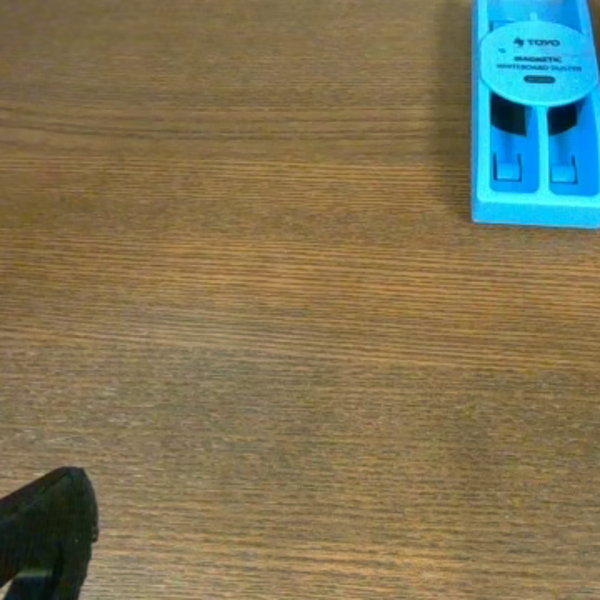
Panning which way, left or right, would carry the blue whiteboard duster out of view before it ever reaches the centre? Left.
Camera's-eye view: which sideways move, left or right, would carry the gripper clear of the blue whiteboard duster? Left.
